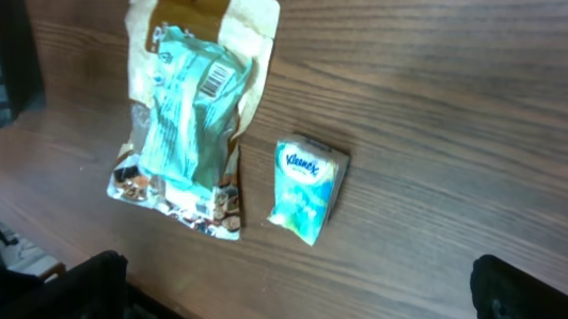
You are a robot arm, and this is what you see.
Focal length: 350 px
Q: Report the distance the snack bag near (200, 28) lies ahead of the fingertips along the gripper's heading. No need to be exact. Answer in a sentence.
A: Projected onto the approach axis, the distance from the fingertips to the snack bag near (200, 28) comes to 22 centimeters.
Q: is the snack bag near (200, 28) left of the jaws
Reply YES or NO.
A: YES
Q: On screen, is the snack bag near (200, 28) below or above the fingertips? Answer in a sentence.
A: In the photo, the snack bag near (200, 28) is above the fingertips.
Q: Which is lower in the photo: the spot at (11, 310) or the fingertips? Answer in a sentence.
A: The spot at (11, 310) is lower in the photo.
